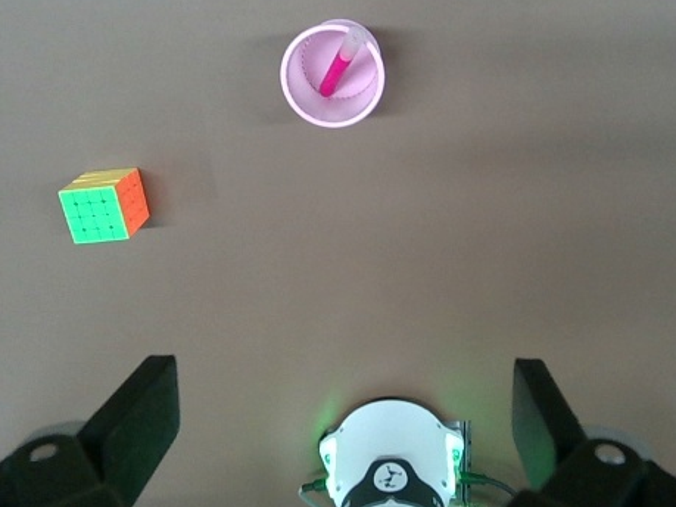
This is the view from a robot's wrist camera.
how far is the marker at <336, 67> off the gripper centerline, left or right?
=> Best guess: 0.032 m to the left.
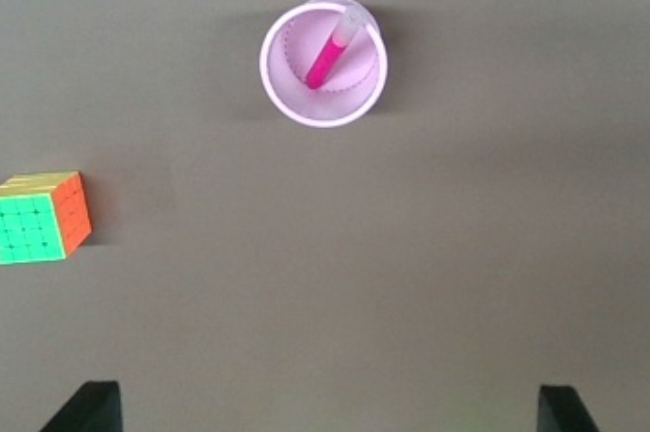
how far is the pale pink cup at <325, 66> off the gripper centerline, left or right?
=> Best guess: 0.029 m to the left.
